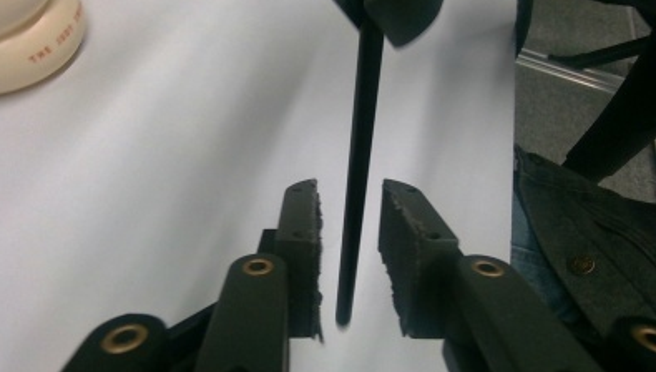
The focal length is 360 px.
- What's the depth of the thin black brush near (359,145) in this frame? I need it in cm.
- about 8.7 cm
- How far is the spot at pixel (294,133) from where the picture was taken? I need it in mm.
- about 213 mm
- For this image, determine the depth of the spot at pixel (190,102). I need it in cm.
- about 21.4 cm
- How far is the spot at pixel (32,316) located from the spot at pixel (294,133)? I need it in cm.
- about 15.3 cm
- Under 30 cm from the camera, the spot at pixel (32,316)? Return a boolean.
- true
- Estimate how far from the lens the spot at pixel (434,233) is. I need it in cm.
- about 8.1 cm
